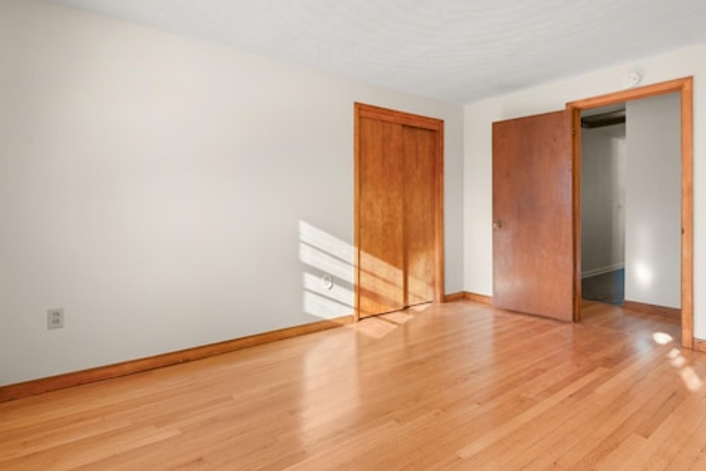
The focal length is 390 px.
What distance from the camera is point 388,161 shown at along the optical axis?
4.11 metres

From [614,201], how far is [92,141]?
733 centimetres

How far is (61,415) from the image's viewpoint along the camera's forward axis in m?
1.98

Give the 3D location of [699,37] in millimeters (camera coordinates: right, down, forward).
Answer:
(2515, -1455, 3033)

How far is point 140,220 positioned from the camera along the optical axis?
2.49 m

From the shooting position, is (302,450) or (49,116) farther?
(49,116)

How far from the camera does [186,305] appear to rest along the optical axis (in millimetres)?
2721

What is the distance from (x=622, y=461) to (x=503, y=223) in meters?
2.87

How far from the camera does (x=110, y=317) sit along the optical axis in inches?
94.9

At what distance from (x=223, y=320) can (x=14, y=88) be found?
76.5 inches

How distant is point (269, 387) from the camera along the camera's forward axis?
241cm

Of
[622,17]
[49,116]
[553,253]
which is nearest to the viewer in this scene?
[49,116]

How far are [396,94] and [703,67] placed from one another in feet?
7.92

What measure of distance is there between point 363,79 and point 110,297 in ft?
9.33

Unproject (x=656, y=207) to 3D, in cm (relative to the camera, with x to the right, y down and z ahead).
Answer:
(312, -31, 435)

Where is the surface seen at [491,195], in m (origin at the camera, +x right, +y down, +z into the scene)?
(1.54, -0.47, 4.59)

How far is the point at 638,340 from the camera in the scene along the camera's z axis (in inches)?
136

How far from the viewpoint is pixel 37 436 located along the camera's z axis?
70.5 inches

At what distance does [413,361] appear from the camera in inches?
112

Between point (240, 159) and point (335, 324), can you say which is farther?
point (335, 324)

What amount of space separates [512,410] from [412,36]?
2473 mm

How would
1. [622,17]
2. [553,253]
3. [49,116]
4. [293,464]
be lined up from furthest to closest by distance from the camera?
[553,253], [622,17], [49,116], [293,464]
